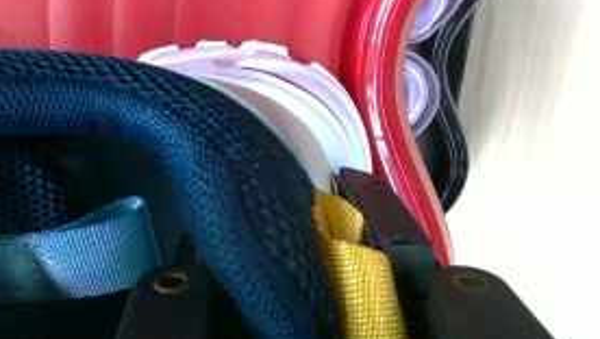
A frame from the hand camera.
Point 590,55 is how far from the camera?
16.0 in.
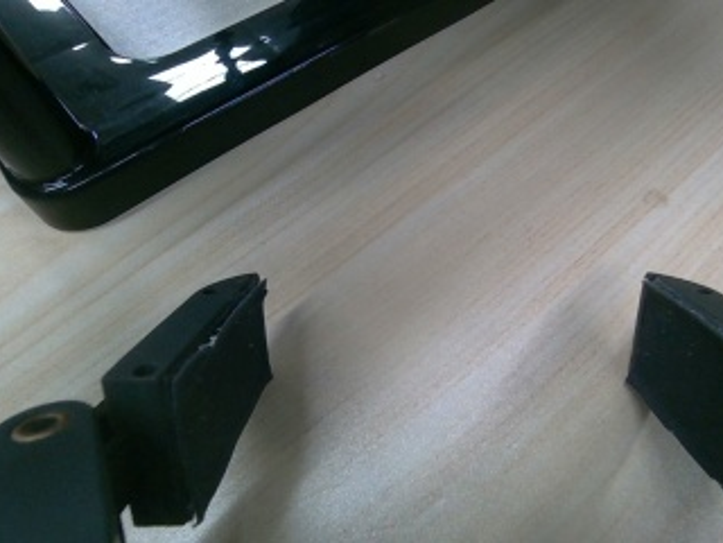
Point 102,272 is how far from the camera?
4.7 in.
